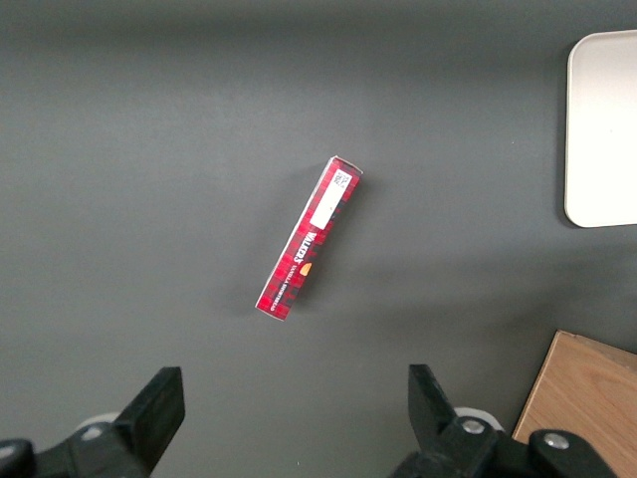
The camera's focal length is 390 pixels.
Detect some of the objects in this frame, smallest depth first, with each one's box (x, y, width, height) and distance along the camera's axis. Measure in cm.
red plaid box: [256, 156, 106, 165], 45.5 cm
wooden block: [513, 331, 124, 147], 50.4 cm
white plastic tray: [565, 30, 72, 197], 54.5 cm

